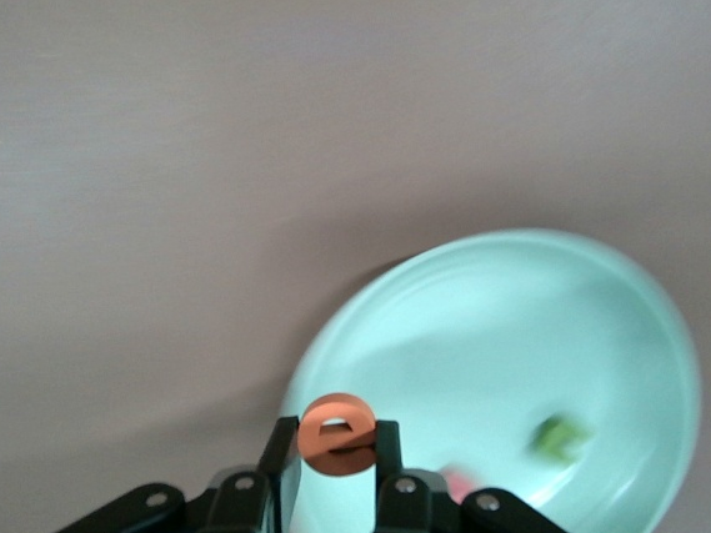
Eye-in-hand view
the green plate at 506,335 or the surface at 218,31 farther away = the green plate at 506,335
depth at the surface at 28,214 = 20.8 cm
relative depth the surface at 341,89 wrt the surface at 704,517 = -5.7 cm
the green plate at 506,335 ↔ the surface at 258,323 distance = 12.0 cm
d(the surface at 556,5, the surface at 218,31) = 15.0 cm
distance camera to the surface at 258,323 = 22.6 cm
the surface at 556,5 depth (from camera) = 21.6 cm
